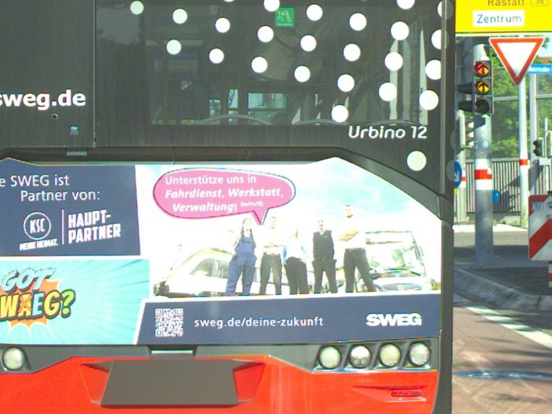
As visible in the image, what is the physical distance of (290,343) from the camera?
907 centimetres

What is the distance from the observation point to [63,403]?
906 cm

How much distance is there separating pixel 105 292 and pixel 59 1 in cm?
130

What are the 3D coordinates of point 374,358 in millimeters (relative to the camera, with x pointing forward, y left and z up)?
(9137, -440, -674)

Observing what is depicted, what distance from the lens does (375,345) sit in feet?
29.8

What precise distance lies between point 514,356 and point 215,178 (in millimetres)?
8375

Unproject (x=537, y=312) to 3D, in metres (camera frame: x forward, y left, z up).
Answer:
(22.51, -2.87, -1.15)

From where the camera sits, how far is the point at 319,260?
9064 millimetres

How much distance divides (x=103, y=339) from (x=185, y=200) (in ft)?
2.67

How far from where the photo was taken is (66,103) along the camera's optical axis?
9.04 metres

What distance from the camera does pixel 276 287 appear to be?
29.7ft

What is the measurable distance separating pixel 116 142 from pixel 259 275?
0.86 m

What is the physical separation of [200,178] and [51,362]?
107 centimetres

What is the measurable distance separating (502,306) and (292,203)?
14.5 m

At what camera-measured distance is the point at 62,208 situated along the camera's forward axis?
9.00 m

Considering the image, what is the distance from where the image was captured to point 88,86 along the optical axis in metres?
8.99

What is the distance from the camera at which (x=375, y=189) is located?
9.10m

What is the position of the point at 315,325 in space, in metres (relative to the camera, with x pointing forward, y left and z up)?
(9.09, -0.18, -0.52)
